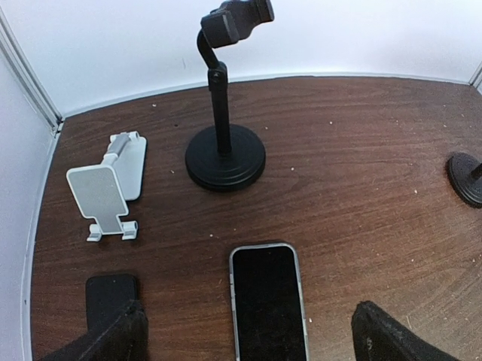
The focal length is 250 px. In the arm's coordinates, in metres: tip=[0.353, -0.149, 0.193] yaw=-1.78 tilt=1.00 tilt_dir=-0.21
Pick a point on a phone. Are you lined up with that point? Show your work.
Phone: at (266, 296)
Spot straight below the gripper: (248, 327)
Offset right in the picture: about 0.018 m
Offset up in the picture: about 0.034 m
Picture right, in the arm's axes = (cos(yaw), sin(yaw)) = (cos(-1.78), sin(-1.78)) = (-0.208, -0.978)
Picture up, in the arm's axes = (-sin(yaw), cos(yaw)) = (0.978, -0.208)
Move = offset right * picture right + offset up * picture up = 0.018 * (-0.208, -0.978) + 0.034 * (0.978, -0.208) = (0.030, -0.025) m
New position = tip + move = (0.353, -0.149) + (0.030, -0.025) = (0.383, -0.174) m
Length of the move = sqrt(0.030^2 + (-0.025)^2) = 0.039 m
Lined up (within 0.02 m)? 0.039 >= 0.02, so no
